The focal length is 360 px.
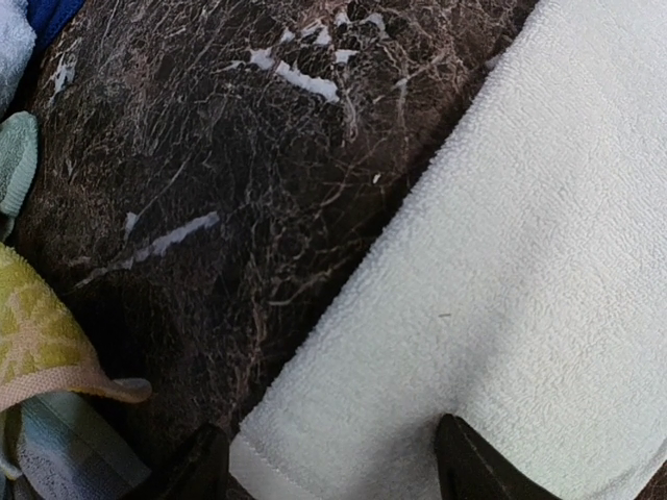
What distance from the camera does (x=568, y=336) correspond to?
77mm

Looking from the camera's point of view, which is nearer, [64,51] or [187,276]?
[187,276]

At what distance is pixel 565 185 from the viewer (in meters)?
0.079

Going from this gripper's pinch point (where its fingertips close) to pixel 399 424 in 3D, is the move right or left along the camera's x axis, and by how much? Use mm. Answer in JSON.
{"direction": "right", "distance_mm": 19}

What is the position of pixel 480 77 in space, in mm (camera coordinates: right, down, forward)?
(48, -53, 93)

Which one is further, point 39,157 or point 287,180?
point 39,157

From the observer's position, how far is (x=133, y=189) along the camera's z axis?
12.5cm

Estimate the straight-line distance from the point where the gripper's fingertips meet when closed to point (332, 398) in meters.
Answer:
0.013

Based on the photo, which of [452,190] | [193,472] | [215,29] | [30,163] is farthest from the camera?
[30,163]

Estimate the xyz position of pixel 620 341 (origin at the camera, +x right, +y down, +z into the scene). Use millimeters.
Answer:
(80, 24, 72)

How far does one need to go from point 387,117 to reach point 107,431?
16.3 cm

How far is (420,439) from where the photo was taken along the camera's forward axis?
89mm

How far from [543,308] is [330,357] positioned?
0.195 feet

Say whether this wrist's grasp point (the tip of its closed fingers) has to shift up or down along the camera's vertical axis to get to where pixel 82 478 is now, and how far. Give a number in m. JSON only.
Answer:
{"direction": "down", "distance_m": 0.035}

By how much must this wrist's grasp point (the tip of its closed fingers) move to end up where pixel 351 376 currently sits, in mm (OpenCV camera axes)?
(5, -19, 2)

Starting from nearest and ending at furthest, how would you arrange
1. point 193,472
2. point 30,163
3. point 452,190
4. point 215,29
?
point 193,472 < point 452,190 < point 215,29 < point 30,163

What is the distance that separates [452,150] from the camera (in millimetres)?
90

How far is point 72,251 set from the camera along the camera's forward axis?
0.135 metres

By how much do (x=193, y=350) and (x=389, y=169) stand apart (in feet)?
0.293

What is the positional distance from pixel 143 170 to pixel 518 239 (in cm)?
13.0

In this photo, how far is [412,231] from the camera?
3.63 inches

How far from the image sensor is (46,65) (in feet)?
0.490

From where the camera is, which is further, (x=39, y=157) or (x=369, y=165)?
(x=39, y=157)

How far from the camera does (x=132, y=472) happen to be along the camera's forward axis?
0.114 meters

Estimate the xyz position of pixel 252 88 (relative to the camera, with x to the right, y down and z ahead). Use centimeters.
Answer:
(-2.5, -5.6, 11.2)

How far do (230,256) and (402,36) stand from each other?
0.091 m
